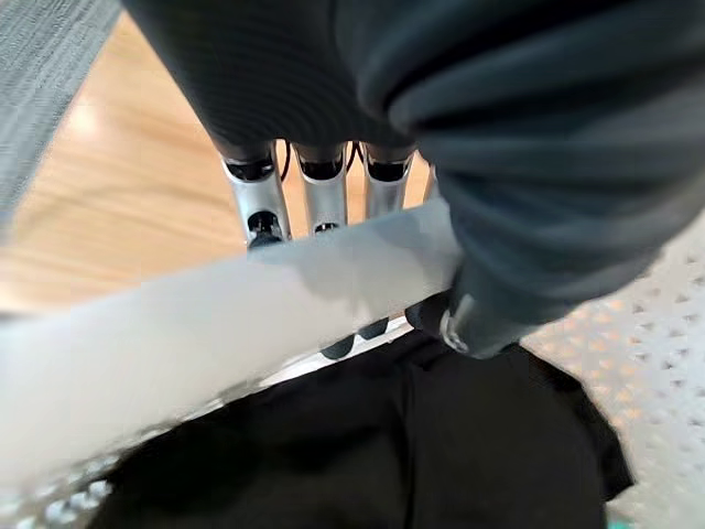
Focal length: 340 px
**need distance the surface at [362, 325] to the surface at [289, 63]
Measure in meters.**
~0.06 meters.

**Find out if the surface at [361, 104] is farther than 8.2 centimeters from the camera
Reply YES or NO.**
NO.

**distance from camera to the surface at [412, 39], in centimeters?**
~4 centimeters.

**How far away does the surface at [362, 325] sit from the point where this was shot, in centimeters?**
~9 centimeters.

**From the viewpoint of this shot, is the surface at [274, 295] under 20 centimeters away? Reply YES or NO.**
YES.

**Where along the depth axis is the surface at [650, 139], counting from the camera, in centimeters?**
~4 centimeters.

